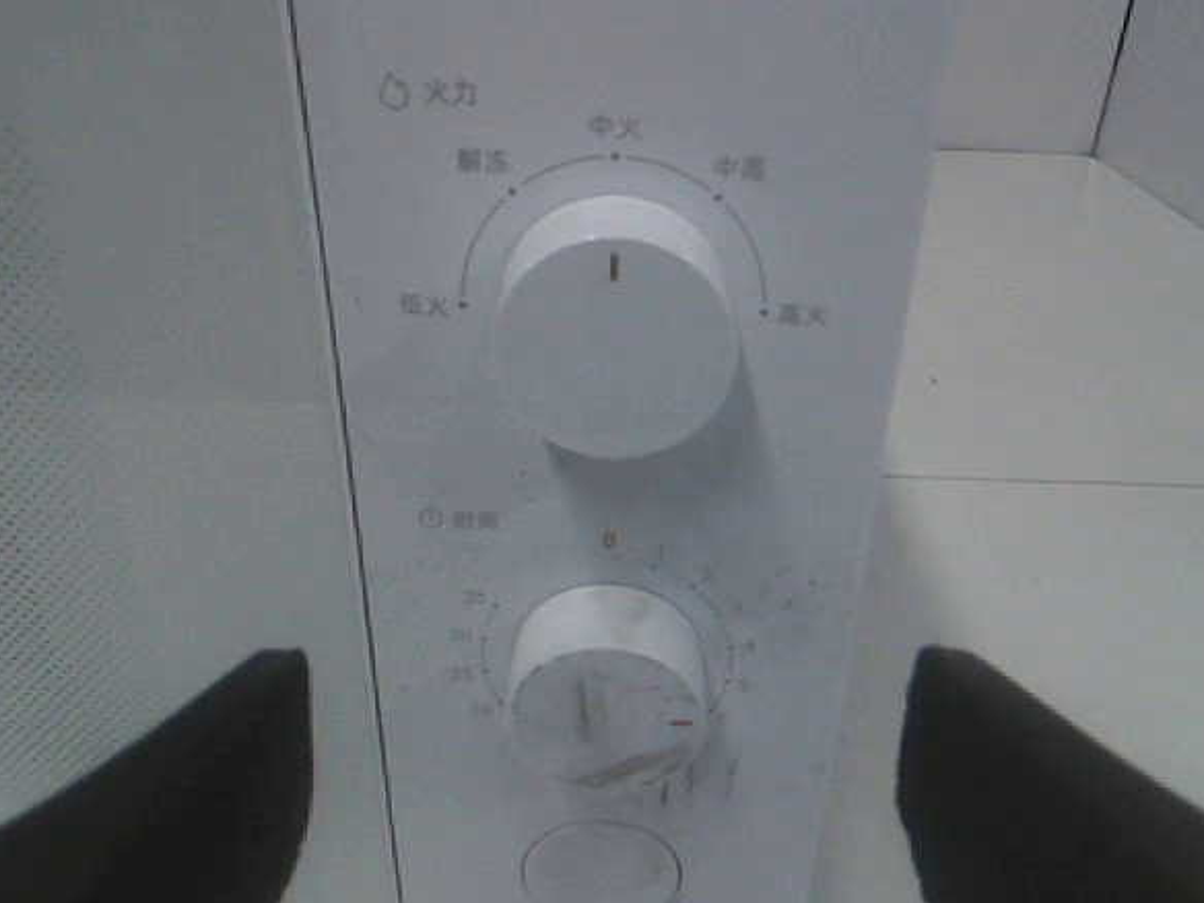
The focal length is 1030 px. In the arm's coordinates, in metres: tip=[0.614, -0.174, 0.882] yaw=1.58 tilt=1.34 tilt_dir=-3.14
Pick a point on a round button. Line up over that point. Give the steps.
Round button: at (600, 873)
Going straight down, the gripper lands: below the image
Gap right in the image ≈ 0.005 m
Gap up in the image ≈ 0.058 m
Image right, in the arm's axes = (cos(yaw), sin(yaw)) = (cos(1.58), sin(1.58)) = (-0.009, 1.000)
Image up, in the arm's axes = (-sin(yaw), cos(yaw)) = (-1.000, -0.009)
Move = gap right × image right + gap up × image up = 0.005 × (-0.009, 1.000) + 0.058 × (-1.000, -0.009) = (-0.058, 0.004) m
New position = tip + move = (0.614, -0.174) + (-0.058, 0.004) = (0.556, -0.170) m
Distance to move = √((-0.058)² + 0.004²) = 0.058 m
Lined up to begin with (within 0.02 m)? 0.058 ≥ 0.02, so no
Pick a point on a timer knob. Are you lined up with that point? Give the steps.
Timer knob: at (605, 685)
Going straight down, the gripper lands: below the image
Gap right in the image ≈ 0.002 m
Gap up in the image ≈ 0.047 m
Image right, in the arm's axes = (cos(yaw), sin(yaw)) = (cos(1.58), sin(1.58)) = (-0.009, 1.000)
Image up, in the arm's axes = (-sin(yaw), cos(yaw)) = (-1.000, -0.009)
Move = gap right × image right + gap up × image up = 0.002 × (-0.009, 1.000) + 0.047 × (-1.000, -0.009) = (-0.047, 0.002) m
New position = tip + move = (0.614, -0.174) + (-0.047, 0.002) = (0.567, -0.172) m
Distance to move = √((-0.047)² + 0.002²) = 0.047 m
Lined up (within 0.02 m)? 0.047 ≥ 0.02, so no
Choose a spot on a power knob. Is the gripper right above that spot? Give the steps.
Power knob: at (615, 326)
Going straight down, the gripper lands: below the image
Gap right in the image ≈ 0.000 m
Gap up in the image ≈ 0.052 m
Image right, in the arm's axes = (cos(yaw), sin(yaw)) = (cos(1.58), sin(1.58)) = (-0.009, 1.000)
Image up, in the arm's axes = (-sin(yaw), cos(yaw)) = (-1.000, -0.009)
Move = gap right × image right + gap up × image up = 0.000 × (-0.009, 1.000) + 0.052 × (-1.000, -0.009) = (-0.052, 0.000) m
New position = tip + move = (0.614, -0.174) + (-0.052, 0.000) = (0.562, -0.174) m
Distance to move = √((-0.052)² + 0.000²) = 0.052 m
Lined up (within 0.02 m)? 0.052 ≥ 0.02, so no
